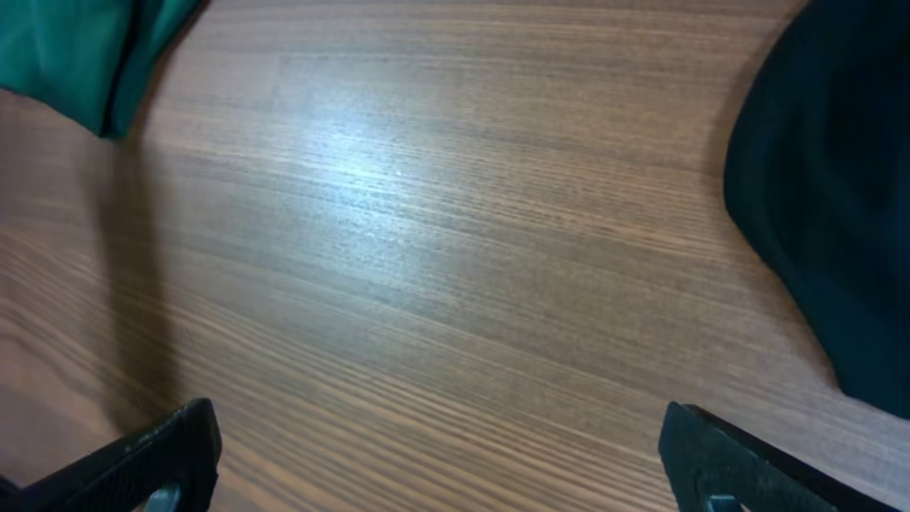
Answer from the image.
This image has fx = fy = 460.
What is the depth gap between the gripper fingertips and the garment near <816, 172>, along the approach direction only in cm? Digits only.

14.8

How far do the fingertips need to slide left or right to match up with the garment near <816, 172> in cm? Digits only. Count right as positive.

+17.8

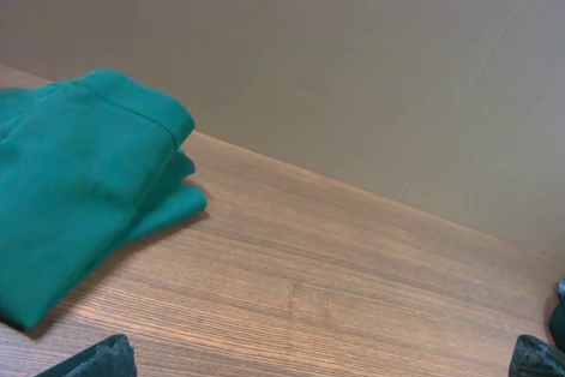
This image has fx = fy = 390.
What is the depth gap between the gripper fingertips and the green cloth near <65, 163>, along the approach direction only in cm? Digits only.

21.6

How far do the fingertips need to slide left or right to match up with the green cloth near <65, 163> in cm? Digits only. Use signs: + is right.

-20.2

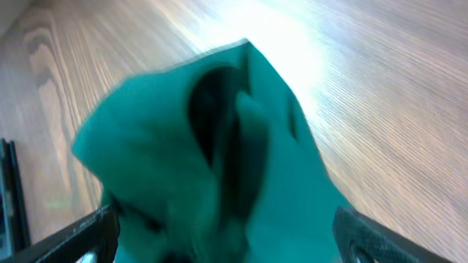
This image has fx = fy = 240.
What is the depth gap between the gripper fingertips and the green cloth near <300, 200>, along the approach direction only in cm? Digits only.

8.7

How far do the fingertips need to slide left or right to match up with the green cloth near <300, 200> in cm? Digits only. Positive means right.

+5.8

